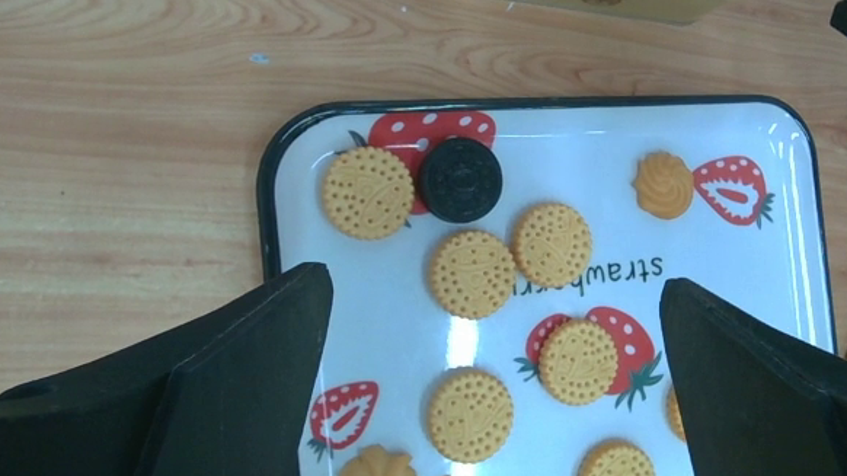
Prompt: From the wrist camera's view, which side of the golden cookie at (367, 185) faces away from the gripper: left or right? Answer in JSON.
Response: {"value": "left"}

Prompt: Gust hitting the strawberry tray at (572, 143) on its centre-facing side: would it move left or right in the photo? Answer in JSON.
Response: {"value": "right"}

Prompt: To measure how far the golden cookie is from the gripper, holding the tape's zero end at the gripper, which way would the tape run as seen from the camera, right or left? Answer in JSON.
Response: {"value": "left"}

